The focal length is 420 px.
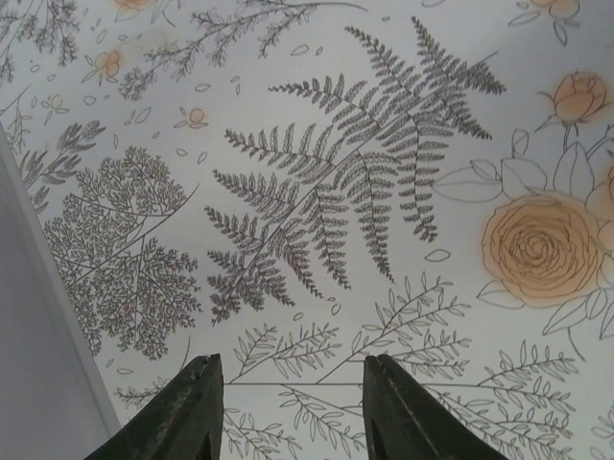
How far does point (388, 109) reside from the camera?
6.94 inches

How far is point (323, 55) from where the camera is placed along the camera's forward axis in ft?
0.611

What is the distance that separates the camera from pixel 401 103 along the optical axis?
175 millimetres

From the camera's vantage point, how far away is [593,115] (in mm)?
156

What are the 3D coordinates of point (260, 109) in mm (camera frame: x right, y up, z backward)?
(-22, 56, -192)

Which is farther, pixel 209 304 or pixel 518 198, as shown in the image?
pixel 209 304

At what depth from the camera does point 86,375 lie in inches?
8.18

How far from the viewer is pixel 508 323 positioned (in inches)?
6.18

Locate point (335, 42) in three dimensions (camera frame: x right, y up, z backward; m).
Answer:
(0.012, 0.084, -0.185)

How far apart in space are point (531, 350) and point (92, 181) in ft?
0.712

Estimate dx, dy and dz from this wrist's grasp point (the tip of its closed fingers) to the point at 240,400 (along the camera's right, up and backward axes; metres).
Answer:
(-0.026, -0.041, -0.087)

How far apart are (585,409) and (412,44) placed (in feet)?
0.500

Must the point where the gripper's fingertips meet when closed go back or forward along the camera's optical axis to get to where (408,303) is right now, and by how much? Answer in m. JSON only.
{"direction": "forward", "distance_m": 0.072}

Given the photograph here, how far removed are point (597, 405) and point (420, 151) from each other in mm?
109

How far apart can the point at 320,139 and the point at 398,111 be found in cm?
3.4

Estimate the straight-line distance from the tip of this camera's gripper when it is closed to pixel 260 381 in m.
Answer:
0.093

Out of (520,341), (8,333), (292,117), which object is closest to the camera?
(520,341)

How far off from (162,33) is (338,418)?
0.205m

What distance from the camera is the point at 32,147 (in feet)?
0.755

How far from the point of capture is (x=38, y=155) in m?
0.228

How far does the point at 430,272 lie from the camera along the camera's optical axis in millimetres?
166

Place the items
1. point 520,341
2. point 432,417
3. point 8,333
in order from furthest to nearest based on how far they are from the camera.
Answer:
point 8,333, point 520,341, point 432,417

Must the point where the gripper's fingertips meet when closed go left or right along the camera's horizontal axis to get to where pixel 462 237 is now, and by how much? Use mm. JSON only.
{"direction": "right", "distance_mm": 64}

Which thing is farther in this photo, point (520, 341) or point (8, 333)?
point (8, 333)

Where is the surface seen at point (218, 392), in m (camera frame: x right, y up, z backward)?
(-0.020, -0.037, -0.093)

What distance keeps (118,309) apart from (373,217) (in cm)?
13.4

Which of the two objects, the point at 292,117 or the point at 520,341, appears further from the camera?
the point at 292,117
